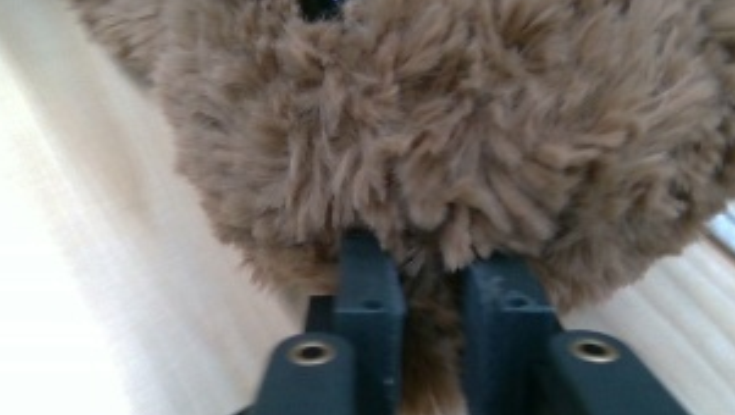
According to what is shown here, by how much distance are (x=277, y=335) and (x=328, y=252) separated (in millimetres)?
58

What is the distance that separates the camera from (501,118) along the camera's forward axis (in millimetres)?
83

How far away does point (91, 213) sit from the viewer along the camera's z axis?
162 millimetres

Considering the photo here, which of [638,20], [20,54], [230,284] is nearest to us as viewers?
[638,20]

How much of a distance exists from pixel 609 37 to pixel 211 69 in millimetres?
66

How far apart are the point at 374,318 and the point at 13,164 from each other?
0.152m

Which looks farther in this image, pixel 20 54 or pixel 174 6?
pixel 20 54

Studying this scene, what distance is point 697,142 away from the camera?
86 millimetres

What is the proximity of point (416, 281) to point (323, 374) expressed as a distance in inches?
1.26

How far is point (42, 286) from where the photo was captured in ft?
0.482

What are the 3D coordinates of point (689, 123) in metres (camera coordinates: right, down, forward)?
(0.051, -0.013, 0.084)

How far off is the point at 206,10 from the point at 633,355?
0.283 ft

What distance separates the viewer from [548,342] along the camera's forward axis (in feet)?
0.235

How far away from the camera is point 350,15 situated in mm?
85

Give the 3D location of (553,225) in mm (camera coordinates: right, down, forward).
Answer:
(31, 3, 89)

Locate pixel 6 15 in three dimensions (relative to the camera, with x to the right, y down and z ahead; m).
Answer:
(-0.141, -0.075, 0.210)

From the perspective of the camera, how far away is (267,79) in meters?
0.091

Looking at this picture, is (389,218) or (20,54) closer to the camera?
(389,218)

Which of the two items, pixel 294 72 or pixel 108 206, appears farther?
pixel 108 206

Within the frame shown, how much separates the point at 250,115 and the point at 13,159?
4.78 inches

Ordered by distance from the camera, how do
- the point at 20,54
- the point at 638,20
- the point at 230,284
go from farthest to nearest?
the point at 20,54 → the point at 230,284 → the point at 638,20

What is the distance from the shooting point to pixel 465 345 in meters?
0.090

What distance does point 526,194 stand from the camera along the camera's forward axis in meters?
0.086
